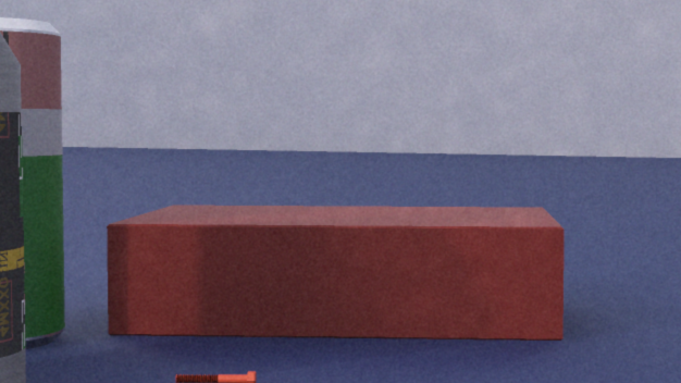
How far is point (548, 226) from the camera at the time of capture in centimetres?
51.2

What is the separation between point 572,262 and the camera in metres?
0.798

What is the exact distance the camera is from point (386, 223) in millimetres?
528

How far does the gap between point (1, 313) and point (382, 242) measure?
0.554ft

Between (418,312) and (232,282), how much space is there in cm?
7.4

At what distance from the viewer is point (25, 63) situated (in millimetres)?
488

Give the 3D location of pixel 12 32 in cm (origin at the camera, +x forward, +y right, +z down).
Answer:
(48.4, -11.8, -5.7)

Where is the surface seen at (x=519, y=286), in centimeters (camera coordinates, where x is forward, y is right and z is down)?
(51.3, 6.9, 3.7)

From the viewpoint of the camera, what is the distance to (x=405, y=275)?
1.695 feet

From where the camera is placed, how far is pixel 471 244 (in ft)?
1.685

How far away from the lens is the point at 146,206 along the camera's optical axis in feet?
4.368

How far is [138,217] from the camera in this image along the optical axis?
0.564 m

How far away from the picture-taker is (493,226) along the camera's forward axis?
513 mm

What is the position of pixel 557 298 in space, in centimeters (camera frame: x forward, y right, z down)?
(51.2, 8.4, 4.2)
